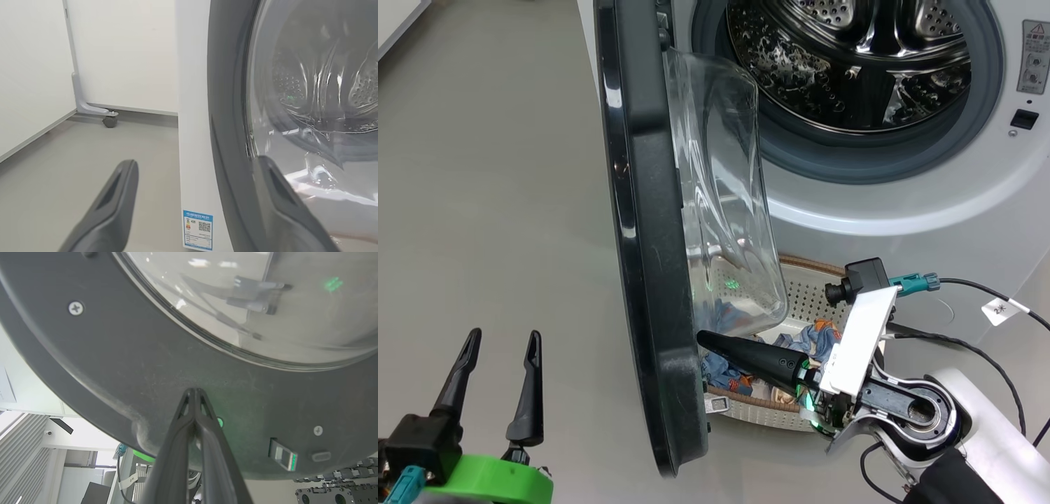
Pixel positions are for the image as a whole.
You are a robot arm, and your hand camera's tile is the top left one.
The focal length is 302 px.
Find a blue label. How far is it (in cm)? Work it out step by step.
Pixel: (199, 229)
Edge pixels: (183, 230), (212, 231)
Size in pixels = sqrt((212 - 183)**2 + (231 - 230)**2) = 29 px
Actual size ~ 6.2 cm
Distance = focal length * actual size / size in pixels = 302 * 6.2 / 29 = 64.6 cm
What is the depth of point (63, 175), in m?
0.957
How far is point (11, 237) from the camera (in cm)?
72.5
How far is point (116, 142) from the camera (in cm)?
116.1
